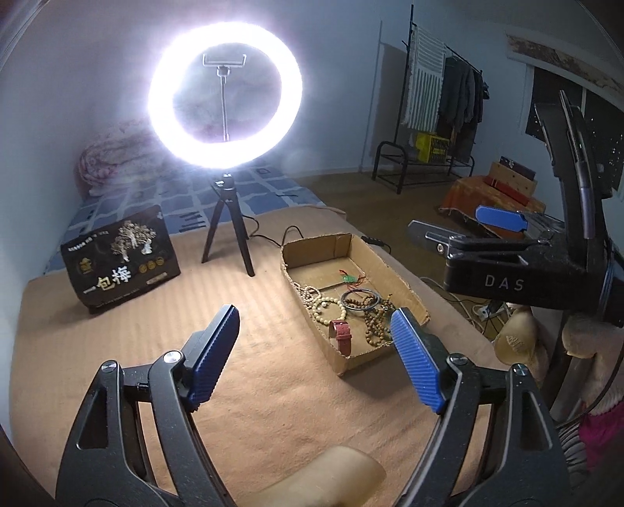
Operator: Which sits further from the lens, point (x=494, y=159) or point (x=353, y=369)?
Robot: point (x=494, y=159)
Operator: Can you see whether point (x=384, y=317) or point (x=263, y=285) is farther from the camera?
Robot: point (x=263, y=285)
Operator: Camera distance of point (x=137, y=213) in cm?
Robot: 35.5 cm
Operator: Please estimate how far point (x=137, y=213) lies from point (x=494, y=159). Use cm.
Robot: 331.2 cm
Operator: For this image, determine the depth of point (x=477, y=131). Use cm.
Robot: 223.9 cm
Operator: Compute the norm of the vector from point (x=353, y=369) to point (x=406, y=431). Use cm.
Robot: 12.9 cm
